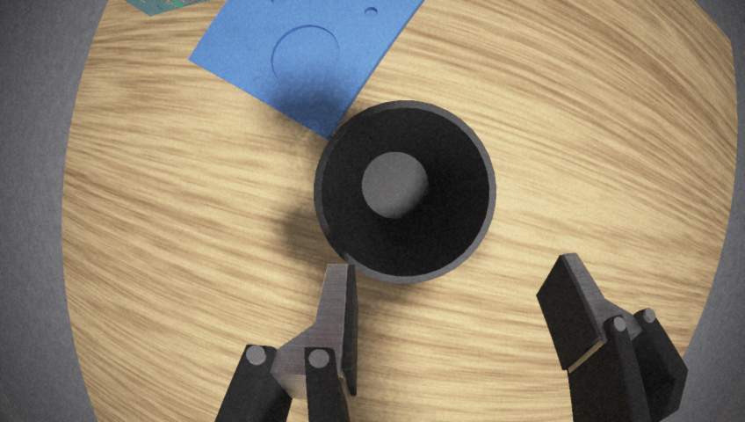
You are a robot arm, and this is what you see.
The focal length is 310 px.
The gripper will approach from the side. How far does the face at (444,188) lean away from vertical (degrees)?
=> ~7°
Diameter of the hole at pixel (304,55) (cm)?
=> ~4.7 centimetres
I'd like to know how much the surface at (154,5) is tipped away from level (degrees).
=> ~90°
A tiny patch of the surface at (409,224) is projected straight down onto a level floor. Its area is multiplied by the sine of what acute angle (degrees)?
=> ~7°
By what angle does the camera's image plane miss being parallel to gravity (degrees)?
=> ~83°
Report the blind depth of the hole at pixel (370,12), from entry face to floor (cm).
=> ~0.5 centimetres
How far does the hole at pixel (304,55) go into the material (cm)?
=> ~0.4 centimetres
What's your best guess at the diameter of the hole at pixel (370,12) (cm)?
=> ~0.9 centimetres
